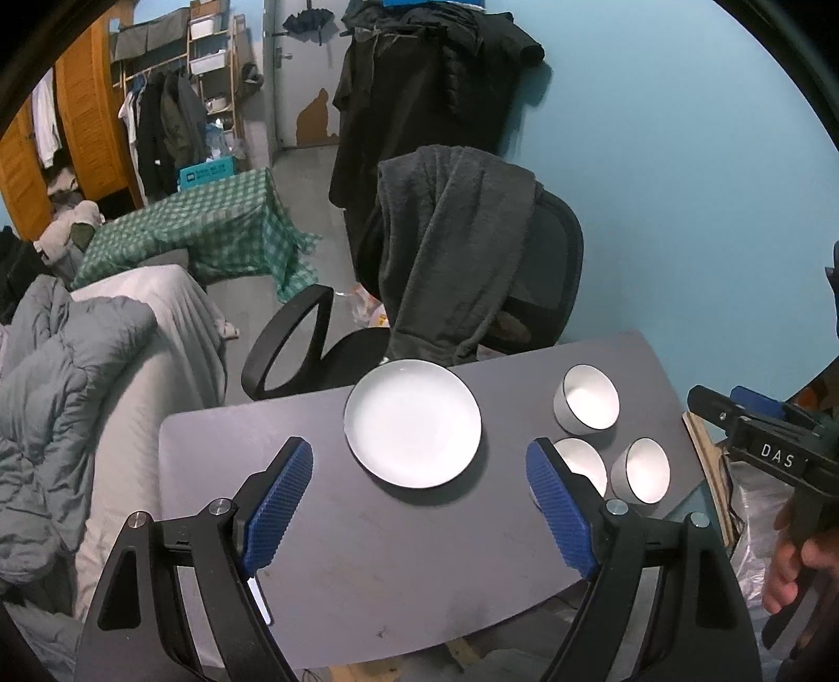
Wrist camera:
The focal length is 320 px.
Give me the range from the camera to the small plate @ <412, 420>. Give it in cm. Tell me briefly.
The small plate @ <412, 420> appears at a camera distance of 40.7cm.
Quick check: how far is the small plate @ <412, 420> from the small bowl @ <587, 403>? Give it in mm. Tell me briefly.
As the crow flies, the small plate @ <412, 420> to the small bowl @ <587, 403> is 280mm.
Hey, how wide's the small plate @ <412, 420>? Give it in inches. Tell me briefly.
In reality, the small plate @ <412, 420> is 6.6in wide.
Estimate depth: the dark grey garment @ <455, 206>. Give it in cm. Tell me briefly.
Measured from the camera, the dark grey garment @ <455, 206> is 50.0cm away.
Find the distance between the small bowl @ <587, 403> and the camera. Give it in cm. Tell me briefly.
Measured from the camera, the small bowl @ <587, 403> is 45.8cm away.
